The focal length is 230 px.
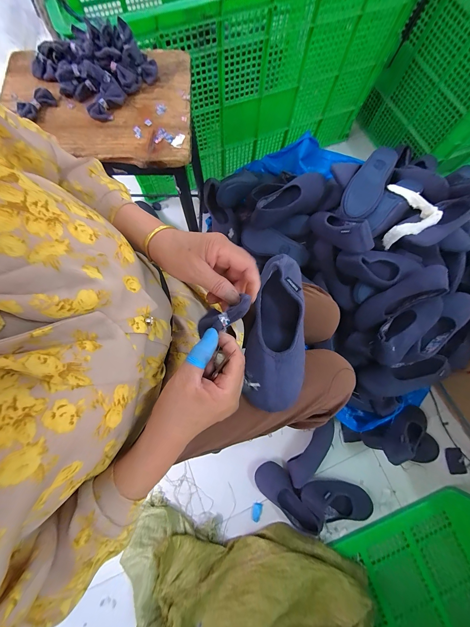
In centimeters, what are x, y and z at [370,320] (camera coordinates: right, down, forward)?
(41.8, 2.0, 70.9)

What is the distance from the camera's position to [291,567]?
0.66m

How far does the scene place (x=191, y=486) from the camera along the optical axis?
0.78 metres

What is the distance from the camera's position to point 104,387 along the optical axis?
193 millimetres

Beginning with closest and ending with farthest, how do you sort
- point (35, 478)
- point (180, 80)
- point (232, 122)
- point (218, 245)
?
point (35, 478)
point (218, 245)
point (180, 80)
point (232, 122)

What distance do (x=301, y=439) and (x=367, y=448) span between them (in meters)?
0.24

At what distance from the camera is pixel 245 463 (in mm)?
805

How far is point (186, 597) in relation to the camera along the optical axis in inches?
24.96

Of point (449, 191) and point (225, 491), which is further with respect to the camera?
point (225, 491)

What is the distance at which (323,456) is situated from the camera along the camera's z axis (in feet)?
2.49

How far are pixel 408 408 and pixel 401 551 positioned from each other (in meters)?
0.44

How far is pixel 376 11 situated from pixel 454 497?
1.54m

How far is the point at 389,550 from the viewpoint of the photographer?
29.35 inches

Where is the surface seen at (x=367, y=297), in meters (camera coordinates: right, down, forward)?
(0.413, -0.050, 0.718)

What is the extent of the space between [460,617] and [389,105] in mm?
1846

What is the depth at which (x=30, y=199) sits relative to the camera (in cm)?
16.9

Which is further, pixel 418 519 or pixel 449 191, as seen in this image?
pixel 418 519

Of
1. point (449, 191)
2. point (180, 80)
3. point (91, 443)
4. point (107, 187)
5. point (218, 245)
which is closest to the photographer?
point (91, 443)

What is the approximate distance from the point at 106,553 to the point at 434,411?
3.564 feet

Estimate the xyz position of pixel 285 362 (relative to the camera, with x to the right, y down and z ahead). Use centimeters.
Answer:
(7.8, 7.6, 35.9)

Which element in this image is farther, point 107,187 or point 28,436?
point 107,187

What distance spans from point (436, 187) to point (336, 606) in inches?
47.52

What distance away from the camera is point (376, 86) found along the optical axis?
0.98 metres
